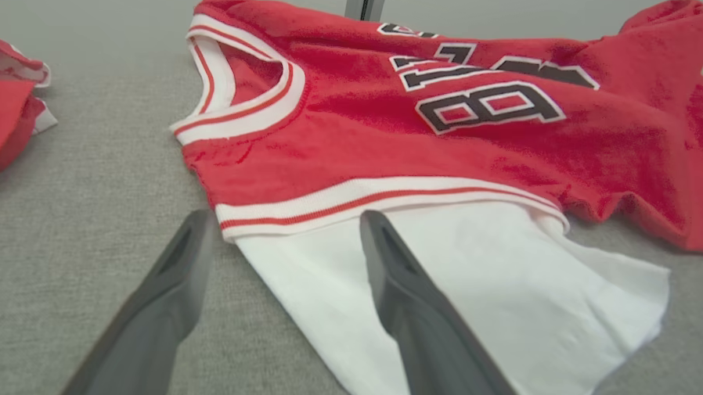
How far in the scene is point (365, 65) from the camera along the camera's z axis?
24.6cm

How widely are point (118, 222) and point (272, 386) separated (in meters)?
0.099

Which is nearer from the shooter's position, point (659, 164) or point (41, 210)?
point (41, 210)

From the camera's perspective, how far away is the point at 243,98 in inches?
9.74

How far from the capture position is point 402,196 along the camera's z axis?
0.178 meters

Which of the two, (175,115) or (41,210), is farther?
(175,115)

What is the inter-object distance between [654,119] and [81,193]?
0.934 ft

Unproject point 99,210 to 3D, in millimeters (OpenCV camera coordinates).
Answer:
(-115, 6, 162)

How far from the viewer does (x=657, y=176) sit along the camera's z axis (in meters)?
0.208

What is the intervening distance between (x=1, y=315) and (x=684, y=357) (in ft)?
0.878

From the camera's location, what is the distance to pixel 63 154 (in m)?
0.185

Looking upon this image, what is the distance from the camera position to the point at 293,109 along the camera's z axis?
0.231 m

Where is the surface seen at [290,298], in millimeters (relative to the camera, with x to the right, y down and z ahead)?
(-23, 38, 143)

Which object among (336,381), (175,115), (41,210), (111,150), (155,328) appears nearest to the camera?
(155,328)

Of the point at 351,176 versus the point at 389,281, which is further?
the point at 351,176

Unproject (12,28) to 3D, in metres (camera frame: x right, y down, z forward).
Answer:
(-0.515, -0.261, 0.511)

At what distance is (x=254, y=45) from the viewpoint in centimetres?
28.0

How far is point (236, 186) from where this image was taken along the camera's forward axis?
17.6 cm

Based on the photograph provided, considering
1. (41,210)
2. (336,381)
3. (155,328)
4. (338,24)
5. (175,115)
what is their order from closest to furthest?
(155,328)
(336,381)
(41,210)
(175,115)
(338,24)

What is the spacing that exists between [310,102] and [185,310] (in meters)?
0.188

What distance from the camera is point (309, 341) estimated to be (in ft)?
0.453

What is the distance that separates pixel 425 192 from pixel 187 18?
0.564 metres

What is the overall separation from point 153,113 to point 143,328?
0.656 feet
